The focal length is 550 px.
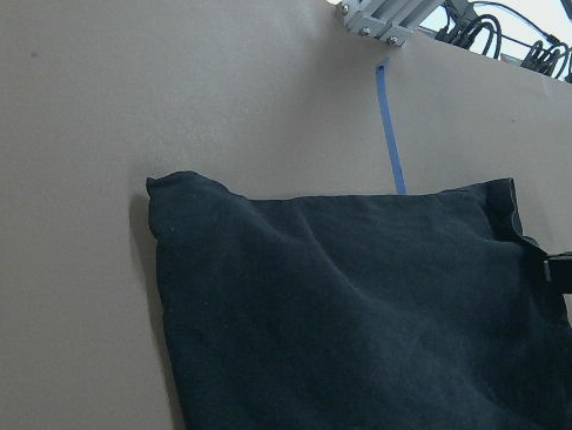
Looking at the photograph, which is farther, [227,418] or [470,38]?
[470,38]

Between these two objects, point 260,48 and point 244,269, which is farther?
point 260,48

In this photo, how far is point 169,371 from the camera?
0.31m

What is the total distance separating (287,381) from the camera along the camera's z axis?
1.103 feet

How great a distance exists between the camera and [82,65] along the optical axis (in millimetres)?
354

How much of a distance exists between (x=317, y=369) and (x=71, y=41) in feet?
0.85

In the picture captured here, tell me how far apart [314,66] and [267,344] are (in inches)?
9.45

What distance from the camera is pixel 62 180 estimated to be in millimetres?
321

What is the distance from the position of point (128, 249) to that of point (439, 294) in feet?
0.79

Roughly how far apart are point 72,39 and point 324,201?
20.0 centimetres

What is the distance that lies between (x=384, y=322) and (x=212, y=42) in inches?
9.52

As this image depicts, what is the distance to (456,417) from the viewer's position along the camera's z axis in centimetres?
39.0

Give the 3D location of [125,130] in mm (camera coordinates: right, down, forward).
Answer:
(-102, -53, 353)

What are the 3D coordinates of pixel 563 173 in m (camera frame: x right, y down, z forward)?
(0.308, -0.046, 0.593)

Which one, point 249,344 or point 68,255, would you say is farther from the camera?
point 249,344

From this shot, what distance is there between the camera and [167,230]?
0.33 metres

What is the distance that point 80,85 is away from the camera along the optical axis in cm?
34.9

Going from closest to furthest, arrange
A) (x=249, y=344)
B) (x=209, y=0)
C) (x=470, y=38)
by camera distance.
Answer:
(x=249, y=344)
(x=209, y=0)
(x=470, y=38)

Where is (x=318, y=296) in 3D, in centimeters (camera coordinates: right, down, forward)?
(2.2, 5.4, 35.6)

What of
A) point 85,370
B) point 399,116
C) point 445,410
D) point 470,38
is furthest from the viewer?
point 470,38

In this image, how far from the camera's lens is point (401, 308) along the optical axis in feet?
1.33

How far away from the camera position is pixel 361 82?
479 millimetres

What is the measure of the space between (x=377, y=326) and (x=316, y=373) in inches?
2.43
